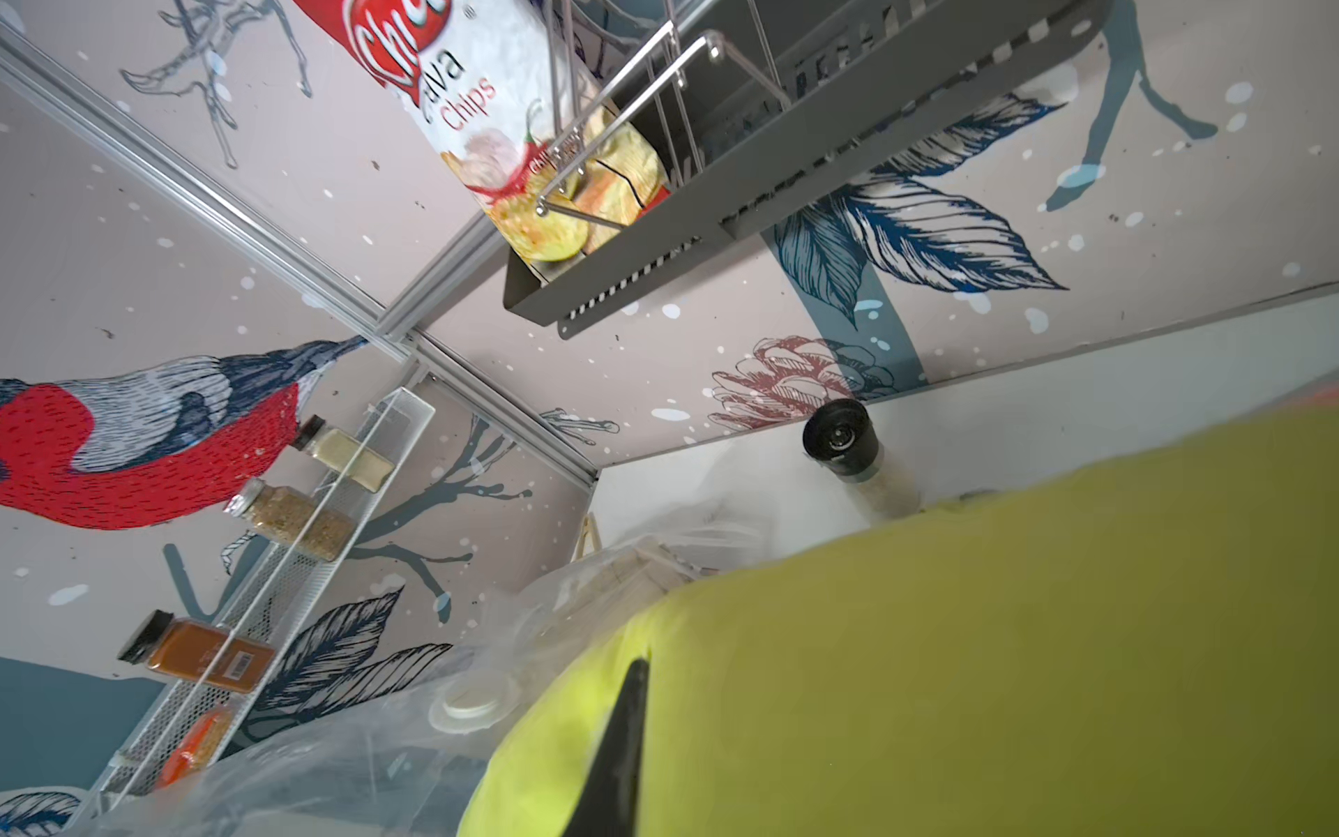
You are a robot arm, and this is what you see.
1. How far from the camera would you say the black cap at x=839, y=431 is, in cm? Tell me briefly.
42.6 cm from the camera.
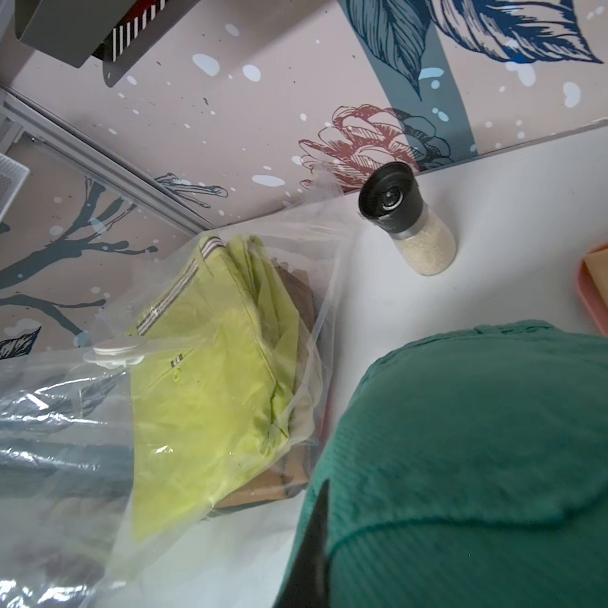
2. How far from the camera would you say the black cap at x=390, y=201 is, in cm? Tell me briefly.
34.2 cm from the camera.
